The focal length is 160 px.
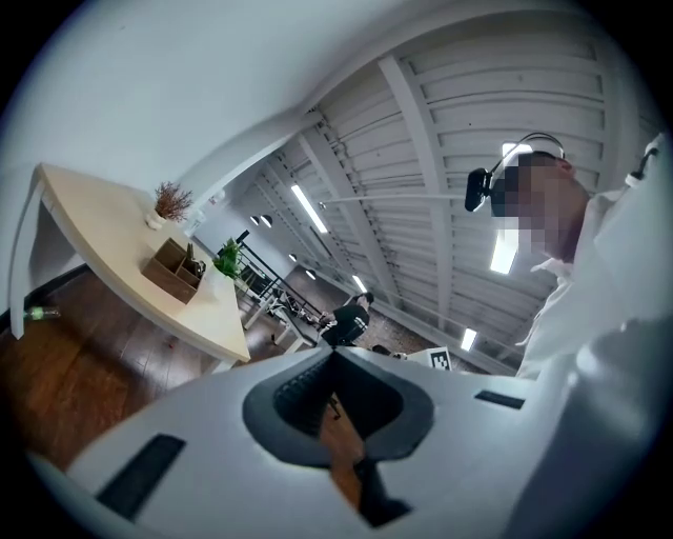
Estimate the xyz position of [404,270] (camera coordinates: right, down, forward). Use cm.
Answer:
(161.7, 2.4, 356.1)

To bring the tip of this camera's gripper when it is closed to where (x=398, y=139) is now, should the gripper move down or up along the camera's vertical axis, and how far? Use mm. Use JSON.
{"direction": "up", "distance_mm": 1542}

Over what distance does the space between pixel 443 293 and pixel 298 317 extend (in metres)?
2.622

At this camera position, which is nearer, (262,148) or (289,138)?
(262,148)

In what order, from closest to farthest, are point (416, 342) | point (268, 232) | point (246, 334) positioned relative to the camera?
point (246, 334) → point (416, 342) → point (268, 232)

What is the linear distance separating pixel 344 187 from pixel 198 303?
8.471 feet

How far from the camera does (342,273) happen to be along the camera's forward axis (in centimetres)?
511.7

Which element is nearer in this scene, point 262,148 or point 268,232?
point 262,148

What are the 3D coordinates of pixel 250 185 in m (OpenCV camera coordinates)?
(-2.818, -2.770, 4.561)

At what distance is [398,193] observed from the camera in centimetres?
210.2

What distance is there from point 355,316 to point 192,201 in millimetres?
2136

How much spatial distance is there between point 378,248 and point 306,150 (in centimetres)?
239.6

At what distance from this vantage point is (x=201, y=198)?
4.393ft

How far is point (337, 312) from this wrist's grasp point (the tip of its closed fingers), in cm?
169.0

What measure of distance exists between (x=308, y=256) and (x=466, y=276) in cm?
472.0

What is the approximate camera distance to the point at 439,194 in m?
1.362

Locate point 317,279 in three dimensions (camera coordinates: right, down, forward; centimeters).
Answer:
(-64.7, 36.6, 547.7)

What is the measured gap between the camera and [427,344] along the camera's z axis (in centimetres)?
369.8

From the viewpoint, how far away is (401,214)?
236.4 cm

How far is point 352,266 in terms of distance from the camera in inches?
203.81

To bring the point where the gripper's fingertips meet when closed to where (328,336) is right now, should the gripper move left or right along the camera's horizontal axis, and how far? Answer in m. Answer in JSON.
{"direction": "left", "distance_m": 0.089}

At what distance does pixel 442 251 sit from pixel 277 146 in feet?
8.935

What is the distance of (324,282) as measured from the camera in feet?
17.690

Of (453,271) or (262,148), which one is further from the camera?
(453,271)

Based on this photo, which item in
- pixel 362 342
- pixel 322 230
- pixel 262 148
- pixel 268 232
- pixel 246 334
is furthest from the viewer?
pixel 268 232

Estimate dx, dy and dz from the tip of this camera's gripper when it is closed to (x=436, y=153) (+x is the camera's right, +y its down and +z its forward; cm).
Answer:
(96.3, -116.6, 105.8)

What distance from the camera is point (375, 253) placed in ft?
11.336
